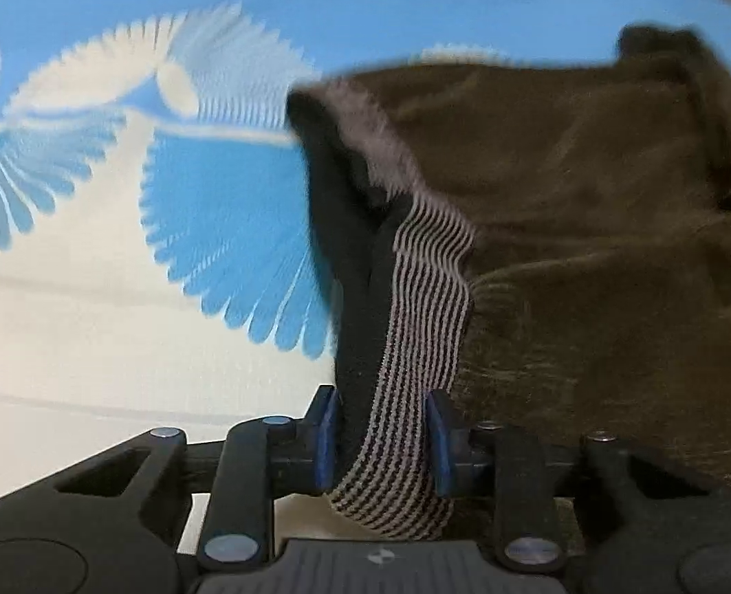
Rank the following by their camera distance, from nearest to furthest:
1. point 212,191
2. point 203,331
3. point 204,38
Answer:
point 203,331
point 212,191
point 204,38

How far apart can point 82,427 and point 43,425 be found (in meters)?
0.021

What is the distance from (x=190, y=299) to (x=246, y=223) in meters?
0.057

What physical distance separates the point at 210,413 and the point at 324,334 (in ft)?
0.224

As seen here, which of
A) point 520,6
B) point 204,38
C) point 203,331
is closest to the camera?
point 203,331

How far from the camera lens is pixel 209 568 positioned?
0.058m

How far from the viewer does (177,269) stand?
256 millimetres

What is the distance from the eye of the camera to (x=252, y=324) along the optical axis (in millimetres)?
247

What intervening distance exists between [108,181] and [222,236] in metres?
0.087

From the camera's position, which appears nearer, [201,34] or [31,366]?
[31,366]

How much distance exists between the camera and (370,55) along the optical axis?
396 mm

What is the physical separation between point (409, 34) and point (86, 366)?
0.389 m

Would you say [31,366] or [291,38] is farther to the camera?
[291,38]

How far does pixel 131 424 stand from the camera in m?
0.210

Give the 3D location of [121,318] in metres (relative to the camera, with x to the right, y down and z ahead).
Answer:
(-0.123, 0.012, 0.235)

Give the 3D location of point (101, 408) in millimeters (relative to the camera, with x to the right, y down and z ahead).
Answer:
(-123, 52, 210)

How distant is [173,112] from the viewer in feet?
1.045

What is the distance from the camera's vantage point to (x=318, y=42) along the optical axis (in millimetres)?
394

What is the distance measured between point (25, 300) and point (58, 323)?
2.7 centimetres

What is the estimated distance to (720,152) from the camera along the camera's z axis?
0.342 meters

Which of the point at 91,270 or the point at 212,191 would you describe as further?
the point at 212,191

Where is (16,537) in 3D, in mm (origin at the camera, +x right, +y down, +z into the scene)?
(-50, 35, 54)

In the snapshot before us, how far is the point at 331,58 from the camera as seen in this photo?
38.4 centimetres
